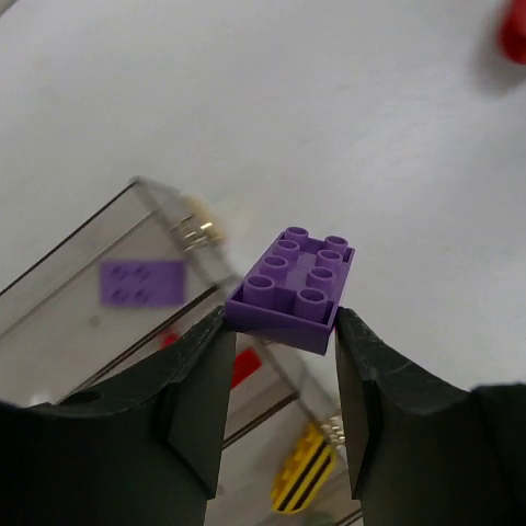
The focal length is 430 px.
Is it untrue that the yellow curved lego at (310,465) is not right of the studded purple brick at (129,282)?
Answer:
Yes
If the camera pans left, will the studded purple brick at (129,282) drift toward the middle of the frame?
Answer:
Yes
Suppose the wrist-camera picture is spun 180 degrees. Of the studded purple brick at (129,282) or the yellow curved lego at (310,465), which ends up closer to the image's bottom?
Answer:
The studded purple brick
